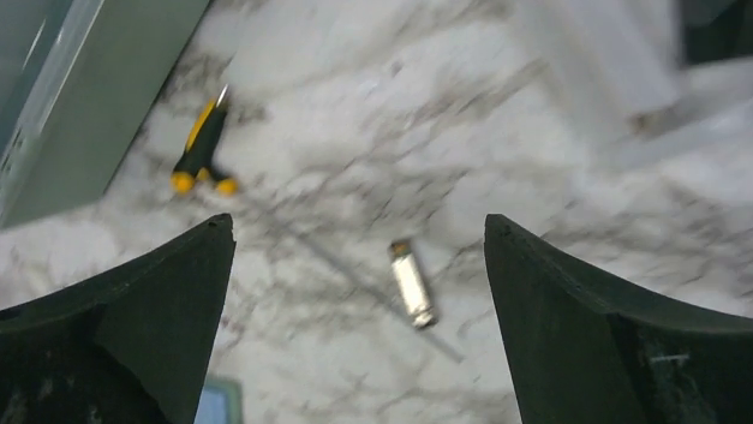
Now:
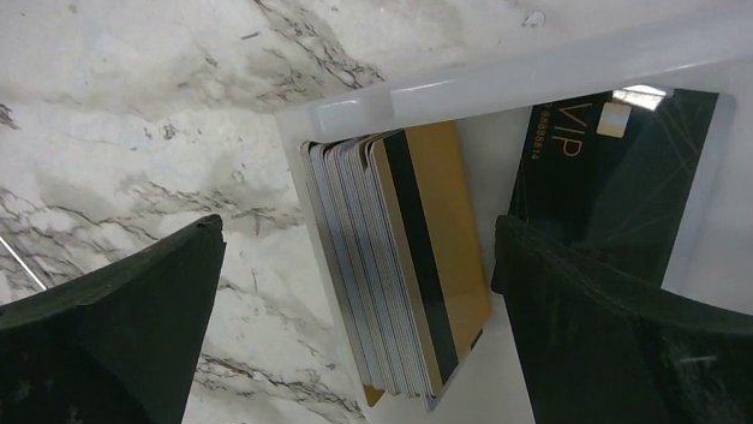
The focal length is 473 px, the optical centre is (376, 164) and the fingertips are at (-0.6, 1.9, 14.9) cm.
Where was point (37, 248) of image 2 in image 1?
[293, 214]
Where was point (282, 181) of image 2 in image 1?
[493, 67]
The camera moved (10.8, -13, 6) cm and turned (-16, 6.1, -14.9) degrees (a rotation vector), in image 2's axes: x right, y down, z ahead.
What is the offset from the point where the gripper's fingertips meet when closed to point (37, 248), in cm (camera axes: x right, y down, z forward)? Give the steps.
Same point in image 1: (293, 214)
Lens distortion: small
With the camera's turn undone = (293, 214) rotated by (16, -6.1, 14.9) degrees = (245, 51)
Disparity in x = 245 - 37 = 208 px
Pixels from centre = 245 - 376 = -131 px
Depth = (focal length * move right - pixels from centre * move ahead) / disparity = (473 * 10.8 - (-131) * 6) / 208 = (5108.4 - (-786)) / 208 = 5894.4 / 208 = 28.3 cm
Right of the camera: about -20.6 cm
Down from the camera: about 5.1 cm
Offset = (right, down, depth) - fingertips = (-20.6, 5.1, 28.3) - (-0.6, 1.9, 14.9) = (-20.0, 3.2, 13.4) cm
Between the fingers? no
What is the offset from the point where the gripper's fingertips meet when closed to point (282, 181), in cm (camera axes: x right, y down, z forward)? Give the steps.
Same point in image 1: (493, 67)
Lens distortion: small
With the camera's turn undone = (493, 67) rotated by (16, -6.1, 14.9) degrees = (489, -46)
Disparity in y = -46 - 181 = -227 px
Pixels from centre = -46 - 164 = -210 px
Depth = (focal length * move down - pixels from centre * move ahead) / disparity = (473 * (-13) - (-210) * 6) / (-227) = (-6149 - (-1260)) / (-227) = -4889 / (-227) = 21.5 cm
Right of the camera = (x - centre x) * depth / focal length = (282 - 376) * 21.5 / 473 = -4.3 cm
Down from the camera = (y - centre y) * depth / focal length = (181 - 164) * 21.5 / 473 = 0.8 cm
Offset = (right, down, depth) - fingertips = (-4.3, 0.8, 21.5) - (-0.6, 1.9, 14.9) = (-3.7, -1.1, 6.6) cm
Between the fingers? no
